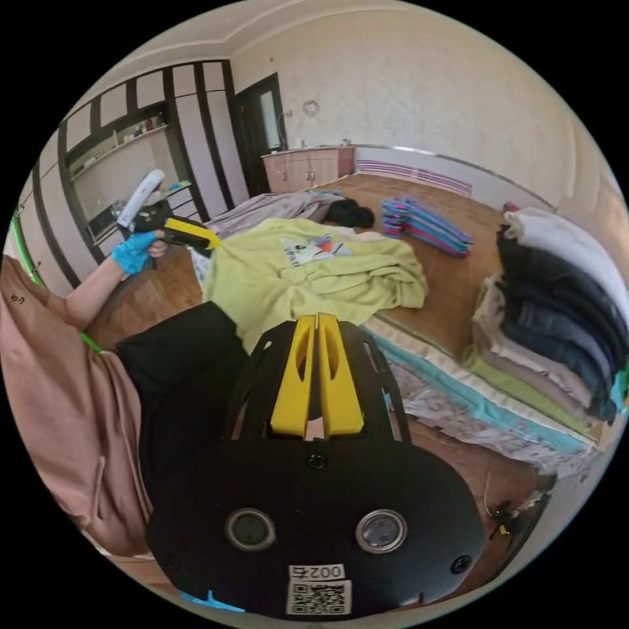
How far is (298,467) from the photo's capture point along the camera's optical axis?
0.043m

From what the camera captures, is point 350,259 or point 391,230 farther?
point 391,230

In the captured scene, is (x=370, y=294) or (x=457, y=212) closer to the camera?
(x=370, y=294)

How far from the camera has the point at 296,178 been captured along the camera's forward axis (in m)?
2.381

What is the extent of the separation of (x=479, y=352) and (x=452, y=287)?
0.992 feet

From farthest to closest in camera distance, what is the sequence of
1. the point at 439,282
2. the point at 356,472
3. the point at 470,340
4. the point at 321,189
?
1. the point at 321,189
2. the point at 439,282
3. the point at 470,340
4. the point at 356,472

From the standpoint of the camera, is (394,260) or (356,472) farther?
(394,260)

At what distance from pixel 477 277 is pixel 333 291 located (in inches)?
24.91

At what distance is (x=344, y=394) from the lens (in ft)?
0.224

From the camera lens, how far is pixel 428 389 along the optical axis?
443 millimetres

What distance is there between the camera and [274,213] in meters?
0.981

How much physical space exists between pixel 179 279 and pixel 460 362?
287.1cm

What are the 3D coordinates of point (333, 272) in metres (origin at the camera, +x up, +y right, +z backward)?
(0.134, 0.052, -0.542)

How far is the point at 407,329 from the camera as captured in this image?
0.451 meters

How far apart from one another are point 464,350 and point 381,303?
0.272m

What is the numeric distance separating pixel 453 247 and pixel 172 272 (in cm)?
322.5

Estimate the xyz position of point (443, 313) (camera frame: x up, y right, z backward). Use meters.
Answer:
(0.011, 0.385, -0.476)

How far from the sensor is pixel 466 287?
0.545m

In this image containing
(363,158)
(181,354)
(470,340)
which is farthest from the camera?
(363,158)

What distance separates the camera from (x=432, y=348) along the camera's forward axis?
1.345 feet

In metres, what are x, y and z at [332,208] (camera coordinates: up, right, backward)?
(0.595, 0.087, -0.897)

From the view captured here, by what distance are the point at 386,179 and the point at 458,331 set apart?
2.359 metres

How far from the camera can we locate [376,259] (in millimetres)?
544
